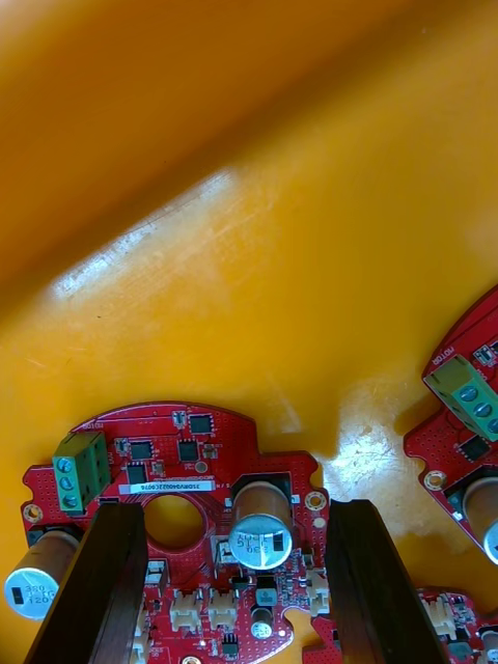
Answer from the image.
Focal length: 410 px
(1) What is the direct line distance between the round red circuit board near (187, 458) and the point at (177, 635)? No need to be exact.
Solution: 0.06 m
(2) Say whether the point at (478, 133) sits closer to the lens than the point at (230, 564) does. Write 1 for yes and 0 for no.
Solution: 1
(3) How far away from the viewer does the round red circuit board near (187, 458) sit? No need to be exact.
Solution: 0.12 m
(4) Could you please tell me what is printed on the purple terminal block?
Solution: The terminal blocks are green, not purple.
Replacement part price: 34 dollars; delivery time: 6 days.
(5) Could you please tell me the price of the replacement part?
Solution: The replacement part costs 34 dollars.
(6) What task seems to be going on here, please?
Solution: Picking up electronic parts, it seems.
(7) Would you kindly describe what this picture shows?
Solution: Several red electronic assemblies with silver cylindrical components lie on a glossy yellow-orange surface, with two dark gripper fingers reaching in from the bottom edge.
